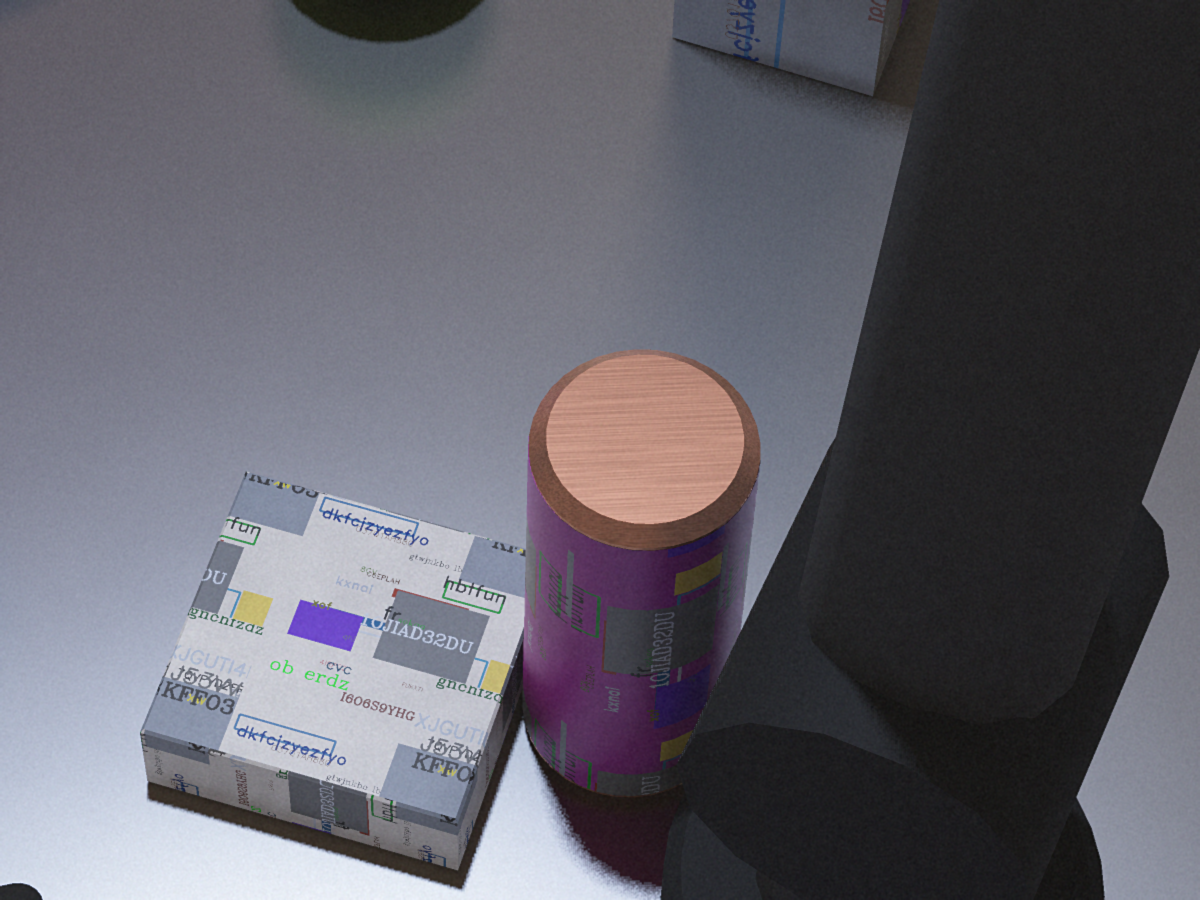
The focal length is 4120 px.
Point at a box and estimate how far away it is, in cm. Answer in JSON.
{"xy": [344, 671], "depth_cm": 102.2}
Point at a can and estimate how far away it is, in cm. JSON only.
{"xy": [633, 563], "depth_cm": 93.1}
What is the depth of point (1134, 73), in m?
0.654
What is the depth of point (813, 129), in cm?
114.6
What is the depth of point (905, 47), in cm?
116.1
